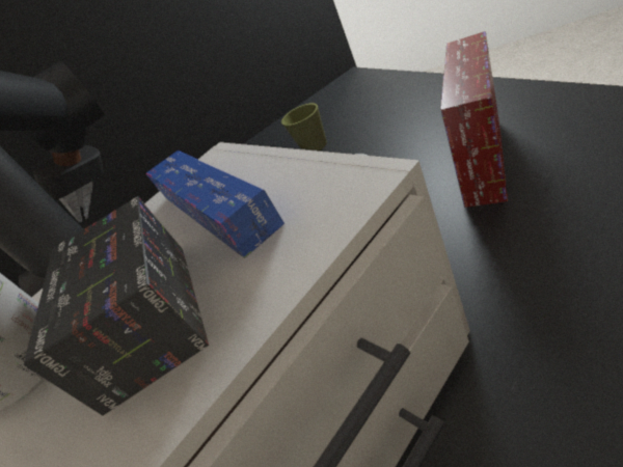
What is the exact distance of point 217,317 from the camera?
27.7 cm

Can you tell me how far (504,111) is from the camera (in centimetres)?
72.4

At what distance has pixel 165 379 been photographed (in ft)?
0.835

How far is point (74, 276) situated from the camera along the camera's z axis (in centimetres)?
26.7

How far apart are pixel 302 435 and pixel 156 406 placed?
93mm

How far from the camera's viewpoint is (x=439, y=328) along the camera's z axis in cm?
37.0

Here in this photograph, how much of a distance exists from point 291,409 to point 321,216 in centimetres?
13.7

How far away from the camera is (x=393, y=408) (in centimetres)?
34.1

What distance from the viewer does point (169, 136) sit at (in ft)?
3.305

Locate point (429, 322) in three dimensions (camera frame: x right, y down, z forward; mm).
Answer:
(102, 77, 354)

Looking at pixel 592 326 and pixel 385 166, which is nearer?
pixel 385 166

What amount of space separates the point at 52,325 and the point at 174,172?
8.00 inches

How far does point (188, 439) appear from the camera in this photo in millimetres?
219

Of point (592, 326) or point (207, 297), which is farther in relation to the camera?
point (592, 326)

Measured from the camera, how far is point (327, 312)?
0.857 feet

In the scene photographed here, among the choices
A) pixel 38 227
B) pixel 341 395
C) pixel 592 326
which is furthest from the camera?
pixel 38 227

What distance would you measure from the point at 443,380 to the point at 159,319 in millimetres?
286

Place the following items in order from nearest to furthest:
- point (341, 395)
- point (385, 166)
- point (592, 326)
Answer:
point (341, 395), point (385, 166), point (592, 326)

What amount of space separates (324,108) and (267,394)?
927mm

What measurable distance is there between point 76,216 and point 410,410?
819 mm

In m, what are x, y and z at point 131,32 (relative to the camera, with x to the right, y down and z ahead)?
(-0.388, -0.433, 0.890)

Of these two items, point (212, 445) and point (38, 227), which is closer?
point (212, 445)

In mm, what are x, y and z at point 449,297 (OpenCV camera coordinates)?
(124, 58, 370)
